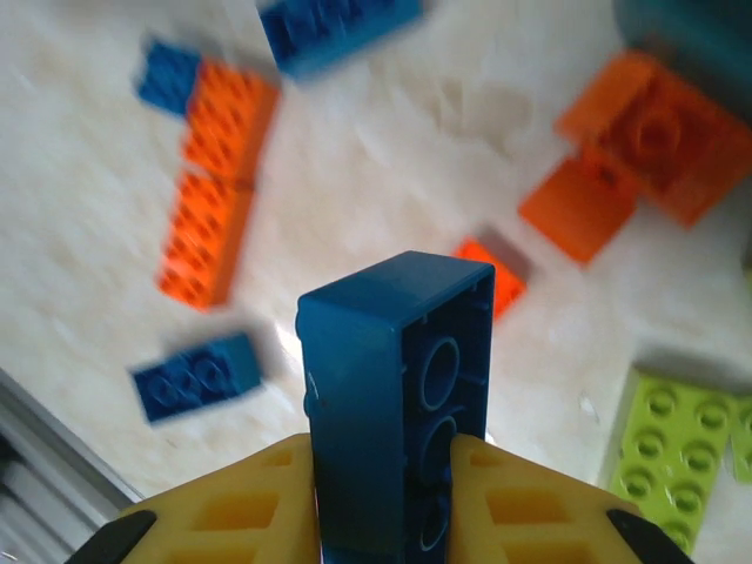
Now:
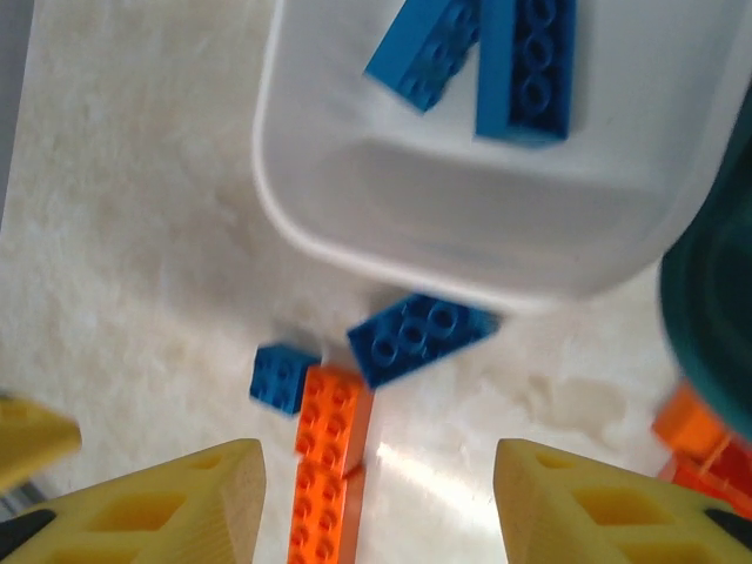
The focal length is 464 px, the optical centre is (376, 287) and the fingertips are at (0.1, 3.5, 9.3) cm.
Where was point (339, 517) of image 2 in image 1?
[220, 226]
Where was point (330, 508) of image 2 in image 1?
[212, 214]
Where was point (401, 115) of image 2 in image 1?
out of view
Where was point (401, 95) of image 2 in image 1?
out of view
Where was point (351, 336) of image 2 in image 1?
[264, 18]
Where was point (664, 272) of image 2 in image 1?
out of view
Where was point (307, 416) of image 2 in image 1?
[198, 111]
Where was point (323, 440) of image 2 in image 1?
[214, 137]
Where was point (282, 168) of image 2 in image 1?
out of view
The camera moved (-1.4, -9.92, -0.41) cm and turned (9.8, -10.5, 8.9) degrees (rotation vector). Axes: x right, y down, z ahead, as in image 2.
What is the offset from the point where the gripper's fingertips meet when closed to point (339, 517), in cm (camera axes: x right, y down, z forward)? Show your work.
Same point in image 1: (220, 226)
Lens distortion: small
Without the rotation = (220, 226) rotated by (-9.8, 10.5, -8.9) degrees = (309, 324)
Disparity in y = 324 − 517 = -193 px
Pixels from centre = 324 − 287 = 37 px
Depth = (focal length × move down − pixels from centre × move ahead) / disparity = (464 × (-9.92) − 37 × (-0.41)) / (-193) = (-4602.88 − (-15.17)) / (-193) = -4587.71 / (-193) = 23.8 cm
Right of the camera ≈ -1.9 cm
Down from the camera ≈ 12.0 cm
Offset = (right, down, depth) − fingertips = (-1.9, 12.0, 23.8) − (0.1, 3.5, 9.3) = (-2.0, 8.5, 14.5) cm
Between the fingers? no
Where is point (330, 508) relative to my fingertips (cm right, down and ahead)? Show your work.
Same point in image 1: (212, 214)
Lens distortion: small
Without the rotation = (212, 214) rotated by (-9.8, 10.5, -8.9) degrees = (301, 314)
Disparity in y = 314 − 508 = -194 px
Pixels from centre = 314 − 287 = 27 px
Depth = (focal length × move down − pixels from centre × move ahead) / disparity = (464 × (-9.92) − 27 × (-0.41)) / (-194) = (-4602.88 − (-11.07)) / (-194) = -4591.81 / (-194) = 23.7 cm
Right of the camera = (x − centre x) × depth / focal length = (330 − 376) × 23.7 / 464 = -2.3 cm
Down from the camera = (y − centre y) × depth / focal length = (508 − 287) × 23.7 / 464 = 11.3 cm
Offset = (right, down, depth) − fingertips = (-2.3, 11.3, 23.7) − (0.1, 3.5, 9.3) = (-2.4, 7.8, 14.4) cm
Between the fingers? no
